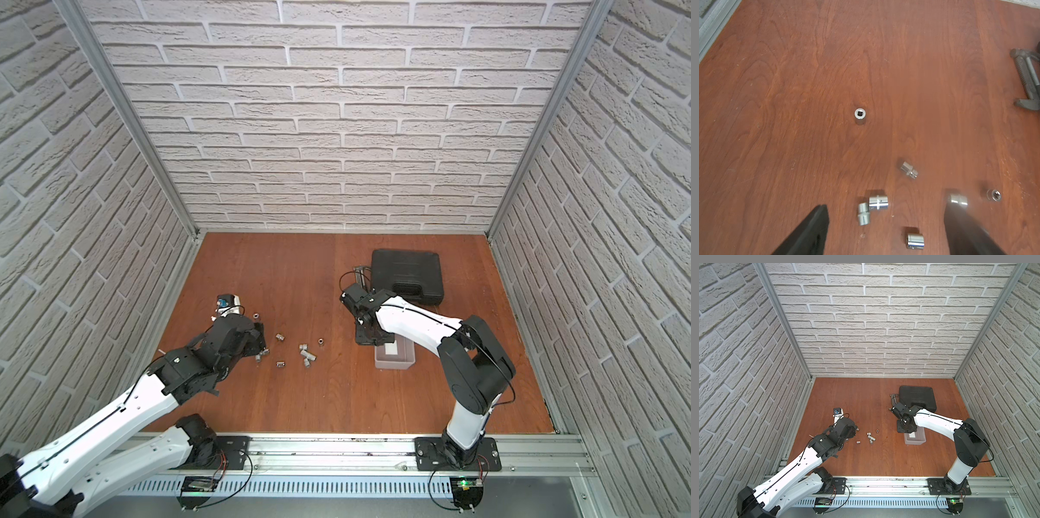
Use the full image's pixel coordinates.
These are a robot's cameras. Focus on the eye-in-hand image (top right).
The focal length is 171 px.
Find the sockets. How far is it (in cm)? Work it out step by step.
Location: (878, 203)
Opposite edges: (868, 202), (888, 202)
Span in pixels = 888 - 868 = 20 px
Real span: about 2.5 cm
Depth = focal length * real span / span in pixels = 171 * 2.5 / 20 = 21.4 cm
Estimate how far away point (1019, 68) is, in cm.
36.7
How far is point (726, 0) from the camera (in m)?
0.369
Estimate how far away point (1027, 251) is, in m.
0.240
